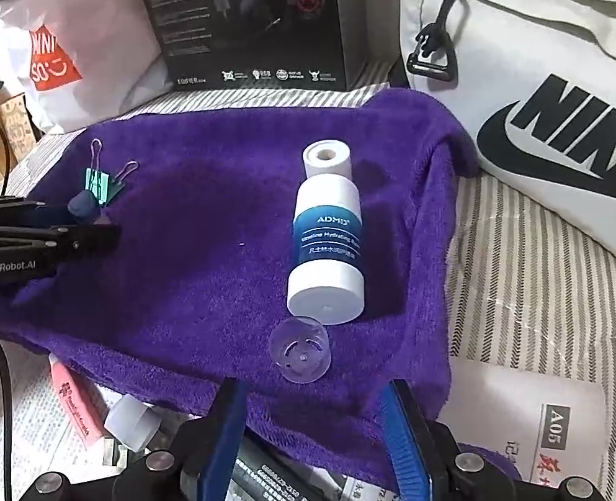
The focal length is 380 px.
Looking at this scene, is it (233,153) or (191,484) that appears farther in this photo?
(233,153)

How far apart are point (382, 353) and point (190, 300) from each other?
111mm

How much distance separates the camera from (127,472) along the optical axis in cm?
6.7

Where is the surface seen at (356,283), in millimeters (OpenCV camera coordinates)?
(21, 14, 167)

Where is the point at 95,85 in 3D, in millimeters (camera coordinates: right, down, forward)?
(-239, -193, 357)

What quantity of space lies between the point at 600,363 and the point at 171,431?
0.227 meters

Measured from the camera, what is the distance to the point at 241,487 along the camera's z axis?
0.457ft

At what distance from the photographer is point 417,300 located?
0.528 feet

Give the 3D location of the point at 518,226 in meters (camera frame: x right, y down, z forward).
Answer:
(0.133, -0.018, 0.216)

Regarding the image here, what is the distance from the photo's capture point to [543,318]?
17.5cm

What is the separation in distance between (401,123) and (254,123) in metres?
0.109

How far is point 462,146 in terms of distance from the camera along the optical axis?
0.223 metres

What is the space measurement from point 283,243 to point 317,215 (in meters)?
0.045

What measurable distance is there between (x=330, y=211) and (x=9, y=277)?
17.6 centimetres

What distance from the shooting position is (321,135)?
0.868ft

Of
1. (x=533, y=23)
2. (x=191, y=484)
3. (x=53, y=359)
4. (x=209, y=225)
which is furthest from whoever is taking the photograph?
(x=209, y=225)

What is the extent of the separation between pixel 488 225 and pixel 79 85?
1.396 feet

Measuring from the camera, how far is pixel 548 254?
20.0 centimetres

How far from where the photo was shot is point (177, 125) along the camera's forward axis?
0.976ft

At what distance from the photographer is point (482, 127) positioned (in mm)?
215

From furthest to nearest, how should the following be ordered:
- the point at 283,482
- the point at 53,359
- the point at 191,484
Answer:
the point at 53,359
the point at 283,482
the point at 191,484

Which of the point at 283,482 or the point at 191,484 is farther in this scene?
the point at 283,482

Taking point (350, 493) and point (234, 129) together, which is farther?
point (234, 129)
